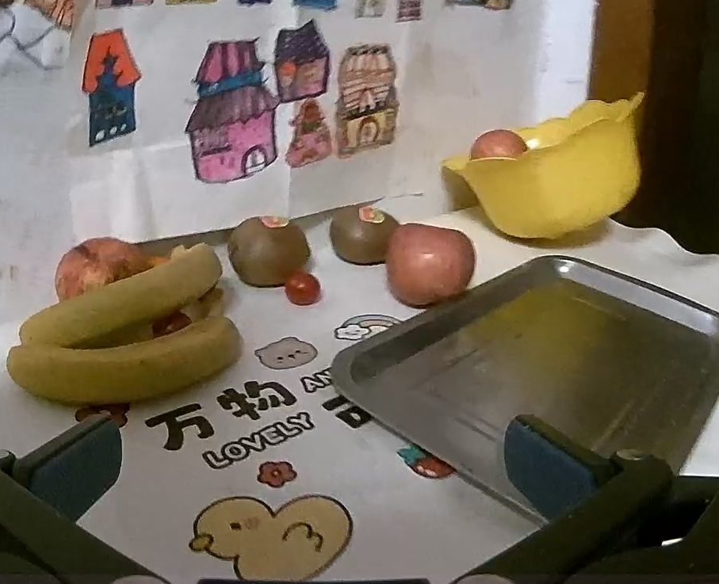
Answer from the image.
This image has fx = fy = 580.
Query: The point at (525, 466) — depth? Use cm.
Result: 11.8 cm
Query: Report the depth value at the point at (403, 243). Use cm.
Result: 43.3 cm
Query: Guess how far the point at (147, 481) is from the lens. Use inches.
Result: 10.5 in
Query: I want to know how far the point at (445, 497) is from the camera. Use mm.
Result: 274 mm
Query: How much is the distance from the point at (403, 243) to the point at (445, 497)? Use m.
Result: 0.208 m
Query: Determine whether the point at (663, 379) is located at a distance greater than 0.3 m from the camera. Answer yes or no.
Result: Yes
